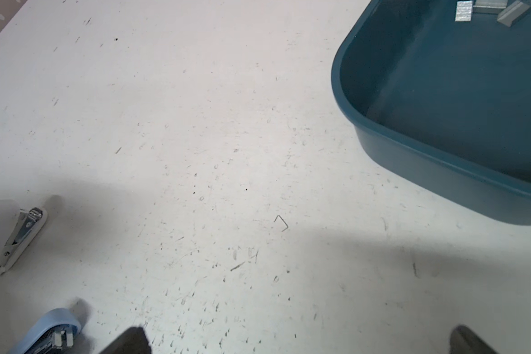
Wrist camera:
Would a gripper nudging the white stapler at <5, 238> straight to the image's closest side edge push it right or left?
left
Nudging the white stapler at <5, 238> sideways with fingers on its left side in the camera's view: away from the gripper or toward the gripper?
toward the gripper
